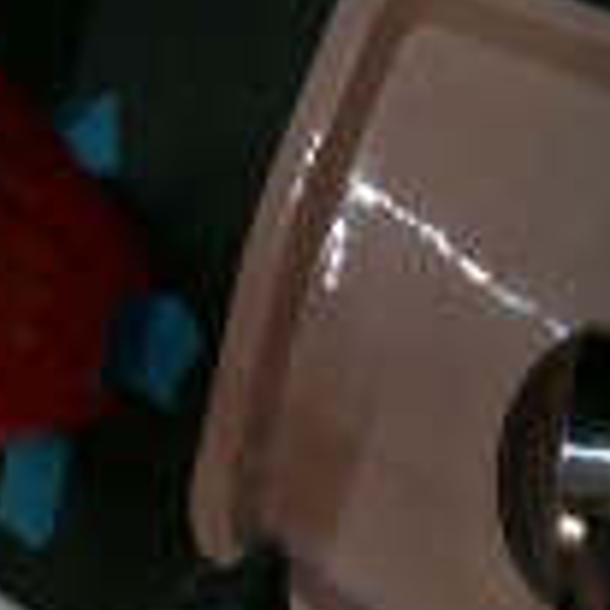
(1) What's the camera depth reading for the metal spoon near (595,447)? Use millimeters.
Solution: 213
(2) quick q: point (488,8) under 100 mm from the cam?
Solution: No.
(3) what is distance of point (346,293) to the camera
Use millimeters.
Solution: 285
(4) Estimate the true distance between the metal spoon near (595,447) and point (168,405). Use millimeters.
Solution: 147
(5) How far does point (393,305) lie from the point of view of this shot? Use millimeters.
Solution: 278
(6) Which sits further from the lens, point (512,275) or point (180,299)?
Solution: point (180,299)
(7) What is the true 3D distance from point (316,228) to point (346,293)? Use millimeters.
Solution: 18
